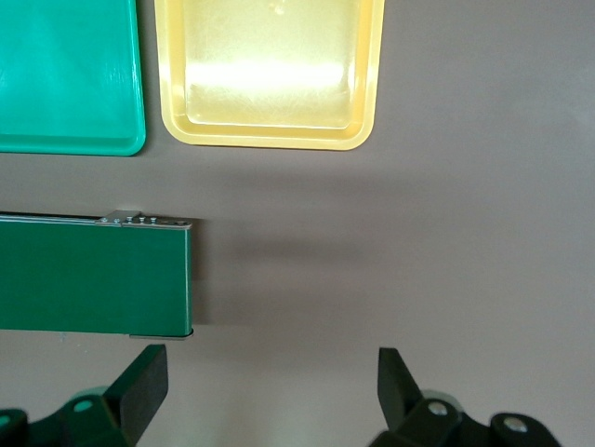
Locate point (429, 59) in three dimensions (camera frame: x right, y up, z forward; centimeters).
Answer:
(16.8, 21.4, 46.1)

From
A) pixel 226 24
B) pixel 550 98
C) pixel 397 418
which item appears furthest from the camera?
pixel 550 98

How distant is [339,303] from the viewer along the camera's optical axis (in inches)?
21.76

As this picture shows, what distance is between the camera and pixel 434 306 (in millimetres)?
559

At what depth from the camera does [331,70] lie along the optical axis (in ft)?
1.51

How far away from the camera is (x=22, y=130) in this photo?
46.7cm

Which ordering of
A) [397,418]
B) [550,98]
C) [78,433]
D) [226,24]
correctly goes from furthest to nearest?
1. [550,98]
2. [226,24]
3. [397,418]
4. [78,433]

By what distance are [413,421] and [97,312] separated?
0.48 m

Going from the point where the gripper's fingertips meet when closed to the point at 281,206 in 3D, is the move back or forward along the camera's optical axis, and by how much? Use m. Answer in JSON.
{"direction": "forward", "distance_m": 0.344}

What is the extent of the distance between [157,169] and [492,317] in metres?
0.55

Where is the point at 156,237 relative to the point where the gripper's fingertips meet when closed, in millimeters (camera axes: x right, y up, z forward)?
(-166, 45, 280)

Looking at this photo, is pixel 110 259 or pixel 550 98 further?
pixel 550 98

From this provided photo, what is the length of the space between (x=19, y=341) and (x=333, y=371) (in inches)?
19.45

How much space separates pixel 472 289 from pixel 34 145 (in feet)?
2.12

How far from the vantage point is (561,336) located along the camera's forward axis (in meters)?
0.58

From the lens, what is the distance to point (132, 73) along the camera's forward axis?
446 millimetres

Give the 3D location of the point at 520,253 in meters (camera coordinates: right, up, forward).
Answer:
(0.333, -0.043, 0.540)

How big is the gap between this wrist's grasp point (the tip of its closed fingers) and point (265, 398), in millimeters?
491

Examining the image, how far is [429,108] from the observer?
18.82 inches

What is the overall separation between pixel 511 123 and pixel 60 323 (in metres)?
0.66

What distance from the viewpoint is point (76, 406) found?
0.10 meters

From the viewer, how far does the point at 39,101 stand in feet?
1.50

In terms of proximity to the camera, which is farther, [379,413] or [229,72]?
[379,413]

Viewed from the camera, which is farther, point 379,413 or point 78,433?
point 379,413

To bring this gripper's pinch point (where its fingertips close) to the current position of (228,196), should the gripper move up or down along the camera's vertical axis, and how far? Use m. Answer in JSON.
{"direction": "up", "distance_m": 0.099}

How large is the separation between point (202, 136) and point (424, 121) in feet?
0.96

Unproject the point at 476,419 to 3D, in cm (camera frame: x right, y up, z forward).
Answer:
(30.9, -34.0, 62.3)
